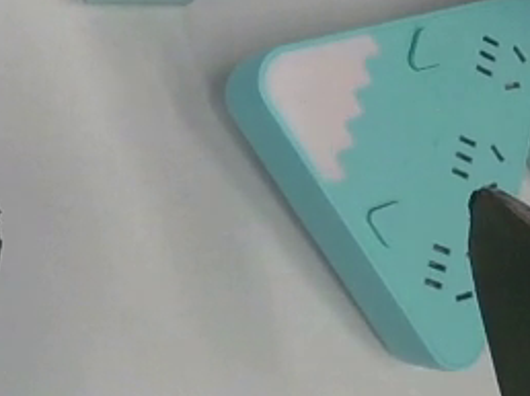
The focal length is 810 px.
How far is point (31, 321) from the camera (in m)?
0.29
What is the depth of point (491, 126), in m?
0.31
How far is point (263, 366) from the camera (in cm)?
30.1
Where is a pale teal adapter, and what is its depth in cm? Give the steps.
Location: (379, 128)
Opposite edges: (381, 26), (459, 366)
Span in the image = √((459 - 381)² + (366 - 26)²) = 349 px
Real span ≈ 12.5 cm
Distance from the camera = focal length · real span / span in the image = 810 · 12.5 / 349 = 29.0 cm
